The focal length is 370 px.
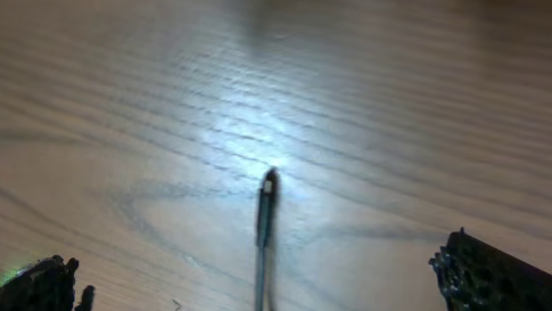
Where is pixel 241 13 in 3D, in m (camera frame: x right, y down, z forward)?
(-0.014, -0.058, 0.149)

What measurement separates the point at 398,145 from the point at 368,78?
3.4cm

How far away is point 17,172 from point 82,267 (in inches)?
3.08

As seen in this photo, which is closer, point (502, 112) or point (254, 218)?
point (502, 112)

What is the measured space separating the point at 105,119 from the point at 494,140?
181 mm

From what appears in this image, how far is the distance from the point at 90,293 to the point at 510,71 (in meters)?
0.283

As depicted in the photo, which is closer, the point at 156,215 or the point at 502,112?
the point at 502,112

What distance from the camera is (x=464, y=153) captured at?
0.164 metres

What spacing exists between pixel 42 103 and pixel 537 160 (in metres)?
0.235

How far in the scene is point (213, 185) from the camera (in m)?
0.195

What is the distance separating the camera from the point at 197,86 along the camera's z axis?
0.169 metres

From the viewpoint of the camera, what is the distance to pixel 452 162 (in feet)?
0.547

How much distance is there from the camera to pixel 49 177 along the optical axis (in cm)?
21.1

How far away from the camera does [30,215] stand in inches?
9.08

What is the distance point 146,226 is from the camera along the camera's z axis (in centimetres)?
21.7

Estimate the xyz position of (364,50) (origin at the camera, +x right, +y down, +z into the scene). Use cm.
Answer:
(3.5, -4.2, 15.0)

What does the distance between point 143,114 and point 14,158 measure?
0.099 metres

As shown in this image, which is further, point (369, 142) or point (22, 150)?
point (22, 150)

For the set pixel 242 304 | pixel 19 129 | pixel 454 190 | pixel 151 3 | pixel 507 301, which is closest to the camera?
pixel 507 301

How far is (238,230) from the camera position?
207mm

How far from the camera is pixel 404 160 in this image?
0.561 ft

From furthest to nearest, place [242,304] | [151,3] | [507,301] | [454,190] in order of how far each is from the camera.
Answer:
1. [242,304]
2. [454,190]
3. [151,3]
4. [507,301]

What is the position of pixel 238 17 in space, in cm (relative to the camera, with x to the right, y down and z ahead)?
(-1.6, -5.7, 15.0)
